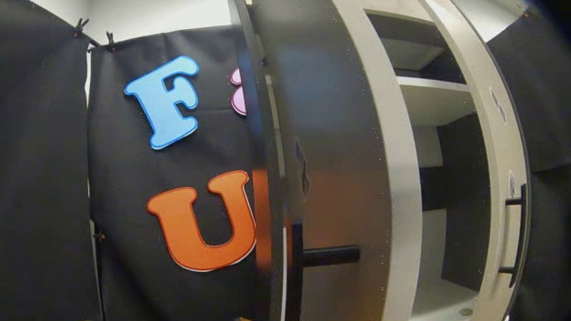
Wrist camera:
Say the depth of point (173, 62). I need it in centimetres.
Maybe 92.9 cm.
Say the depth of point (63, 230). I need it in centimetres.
Maybe 59.9 cm.
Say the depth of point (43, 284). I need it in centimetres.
Maybe 47.8 cm.
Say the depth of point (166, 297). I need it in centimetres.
Maybe 76.0 cm.
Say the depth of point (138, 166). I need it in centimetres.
Maybe 83.5 cm.
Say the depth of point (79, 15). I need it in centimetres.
Maybe 125.6 cm.
